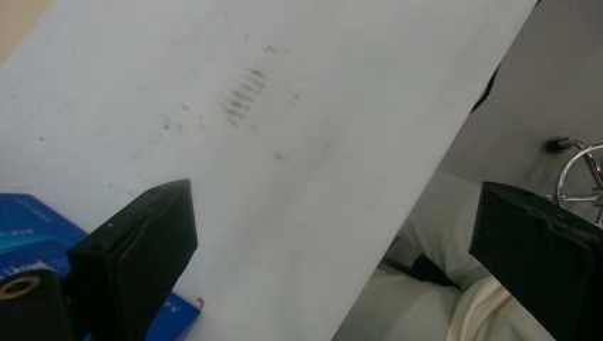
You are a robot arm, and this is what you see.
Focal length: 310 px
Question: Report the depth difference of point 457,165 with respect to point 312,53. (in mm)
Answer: by 648mm

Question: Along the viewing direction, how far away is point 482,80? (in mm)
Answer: Approximately 369mm.

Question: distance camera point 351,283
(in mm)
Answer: Approximately 350mm.

